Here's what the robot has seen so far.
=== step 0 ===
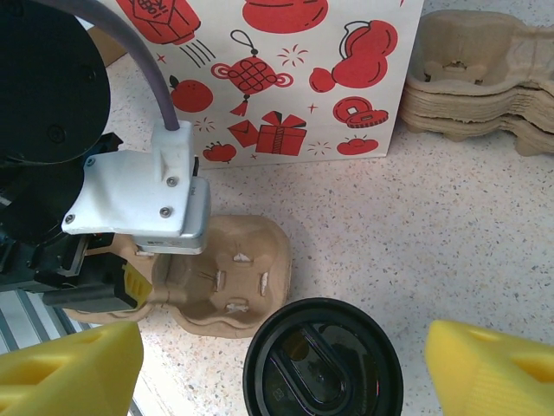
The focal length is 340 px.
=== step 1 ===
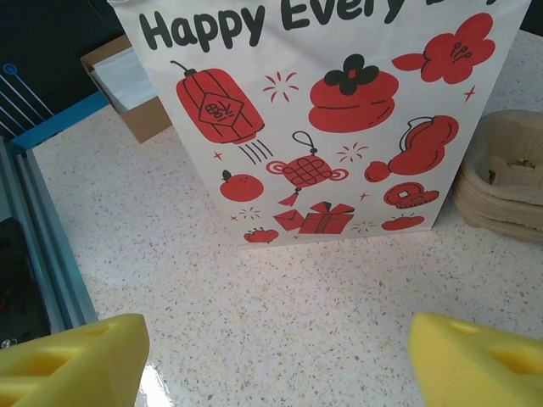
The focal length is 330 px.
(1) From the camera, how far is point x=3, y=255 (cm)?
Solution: About 39.3 centimetres
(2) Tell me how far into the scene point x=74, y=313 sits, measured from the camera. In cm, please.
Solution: About 36.9 centimetres
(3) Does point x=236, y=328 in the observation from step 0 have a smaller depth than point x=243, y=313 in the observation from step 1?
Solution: Yep
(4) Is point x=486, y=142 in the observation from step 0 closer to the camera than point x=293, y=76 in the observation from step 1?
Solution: Nope
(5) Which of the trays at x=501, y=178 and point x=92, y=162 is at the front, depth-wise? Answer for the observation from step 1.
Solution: The trays at x=501, y=178
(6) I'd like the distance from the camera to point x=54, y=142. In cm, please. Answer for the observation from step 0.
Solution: About 11.7 centimetres
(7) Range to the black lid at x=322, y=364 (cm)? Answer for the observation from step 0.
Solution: About 18.4 centimetres
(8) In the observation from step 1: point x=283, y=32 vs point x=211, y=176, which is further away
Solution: Point x=211, y=176
